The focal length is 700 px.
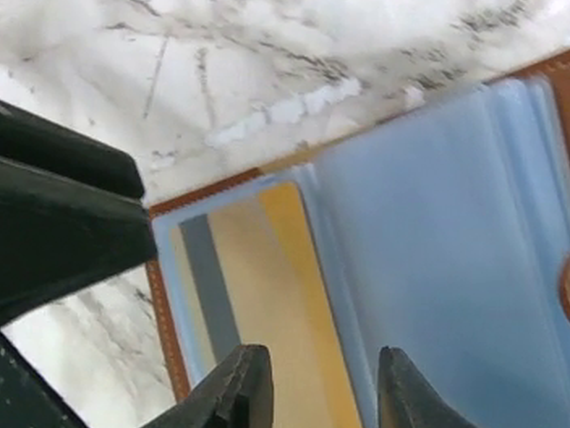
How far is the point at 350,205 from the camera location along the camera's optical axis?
195mm

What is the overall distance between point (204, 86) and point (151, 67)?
25mm

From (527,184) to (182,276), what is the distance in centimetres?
11.9

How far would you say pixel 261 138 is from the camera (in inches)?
8.61

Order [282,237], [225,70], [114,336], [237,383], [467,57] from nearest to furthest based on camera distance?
[237,383] < [467,57] < [282,237] < [225,70] < [114,336]

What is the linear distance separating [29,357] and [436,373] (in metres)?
0.189

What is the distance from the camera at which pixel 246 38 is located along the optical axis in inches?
8.64

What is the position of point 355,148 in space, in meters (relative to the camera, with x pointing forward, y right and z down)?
(0.194, 0.020, -0.018)

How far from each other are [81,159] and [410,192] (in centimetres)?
8.1

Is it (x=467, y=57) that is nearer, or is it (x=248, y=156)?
(x=467, y=57)

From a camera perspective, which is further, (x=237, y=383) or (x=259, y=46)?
(x=259, y=46)

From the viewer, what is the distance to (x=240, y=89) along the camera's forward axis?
222 mm

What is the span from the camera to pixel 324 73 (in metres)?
0.204

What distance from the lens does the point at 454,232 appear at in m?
0.177

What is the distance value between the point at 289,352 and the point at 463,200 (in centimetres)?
7.0

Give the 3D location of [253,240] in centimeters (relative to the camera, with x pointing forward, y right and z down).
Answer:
(21.1, -0.9, 0.8)

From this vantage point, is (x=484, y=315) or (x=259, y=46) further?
(x=259, y=46)

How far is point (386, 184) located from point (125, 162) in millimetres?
68

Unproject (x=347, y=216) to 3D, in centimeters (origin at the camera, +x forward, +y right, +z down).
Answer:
(19.6, 1.8, 0.1)

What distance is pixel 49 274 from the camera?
14.5cm

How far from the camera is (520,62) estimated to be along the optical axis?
0.170 metres

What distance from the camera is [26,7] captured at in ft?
0.924

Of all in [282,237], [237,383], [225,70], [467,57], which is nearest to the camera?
[237,383]
